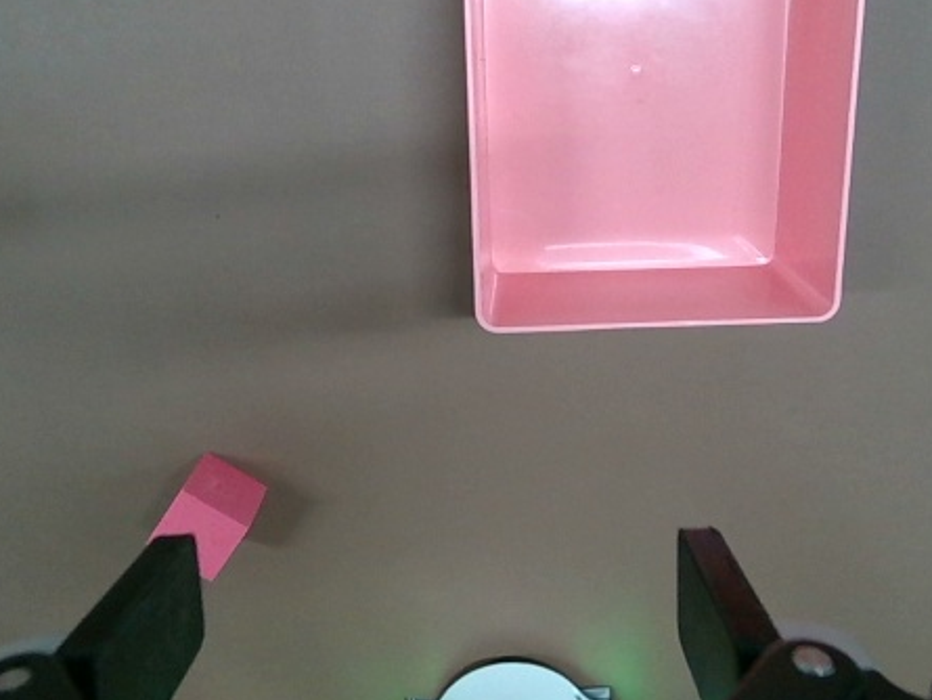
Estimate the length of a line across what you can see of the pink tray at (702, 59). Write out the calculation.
Real size ≈ 24.9 cm
Opposite edges: (470, 67), (857, 54)
Size in the image = sqrt((857 - 470)^2 + (67 - 54)^2) = 387 px
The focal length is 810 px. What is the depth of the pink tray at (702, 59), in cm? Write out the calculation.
Distance = focal length * real size / size in the image = 810 * 24.9 / 387 = 52.1 cm
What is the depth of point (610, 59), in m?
0.584
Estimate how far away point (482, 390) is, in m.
0.655
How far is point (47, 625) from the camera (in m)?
0.716
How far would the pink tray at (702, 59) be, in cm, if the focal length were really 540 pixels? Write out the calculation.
Distance = focal length * real size / size in the image = 540 * 24.9 / 387 = 34.7 cm
